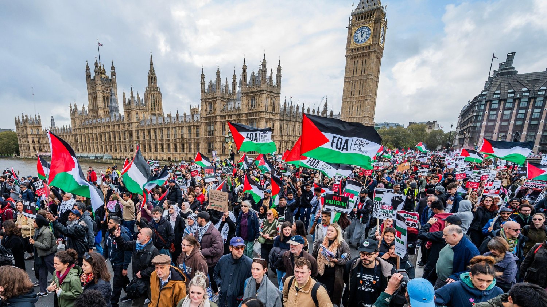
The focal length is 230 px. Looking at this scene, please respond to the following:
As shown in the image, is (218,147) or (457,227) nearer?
(457,227)

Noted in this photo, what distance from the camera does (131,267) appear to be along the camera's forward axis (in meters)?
5.66

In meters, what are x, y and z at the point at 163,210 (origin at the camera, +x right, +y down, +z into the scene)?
(-2.69, 1.39, 5.72)

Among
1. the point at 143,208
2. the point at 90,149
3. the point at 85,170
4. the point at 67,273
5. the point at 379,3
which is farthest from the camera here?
the point at 90,149

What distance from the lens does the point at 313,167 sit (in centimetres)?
761

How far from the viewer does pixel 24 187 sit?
8227 millimetres

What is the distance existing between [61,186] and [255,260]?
582 cm

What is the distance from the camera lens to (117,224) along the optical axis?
13.4ft

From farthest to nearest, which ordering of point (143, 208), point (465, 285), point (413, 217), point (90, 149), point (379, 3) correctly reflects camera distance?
point (90, 149) → point (379, 3) → point (143, 208) → point (413, 217) → point (465, 285)

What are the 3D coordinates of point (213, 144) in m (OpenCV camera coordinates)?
(-10.85, -1.57, 42.03)

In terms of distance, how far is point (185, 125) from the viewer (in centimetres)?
4544

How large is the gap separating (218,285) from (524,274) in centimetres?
476

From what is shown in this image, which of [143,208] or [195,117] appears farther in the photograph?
[195,117]

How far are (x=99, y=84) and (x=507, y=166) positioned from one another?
91.0m

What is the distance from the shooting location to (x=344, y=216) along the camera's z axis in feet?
18.6

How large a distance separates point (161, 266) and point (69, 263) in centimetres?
127

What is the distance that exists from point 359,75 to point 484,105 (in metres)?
31.4

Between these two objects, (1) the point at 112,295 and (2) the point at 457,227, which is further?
(1) the point at 112,295

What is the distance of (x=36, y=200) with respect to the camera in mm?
8164

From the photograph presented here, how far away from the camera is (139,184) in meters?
7.21

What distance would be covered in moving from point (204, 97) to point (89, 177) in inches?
1202

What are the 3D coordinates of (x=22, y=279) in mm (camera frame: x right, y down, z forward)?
(-2879, 1453, 2686)

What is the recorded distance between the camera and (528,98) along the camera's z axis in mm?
49562
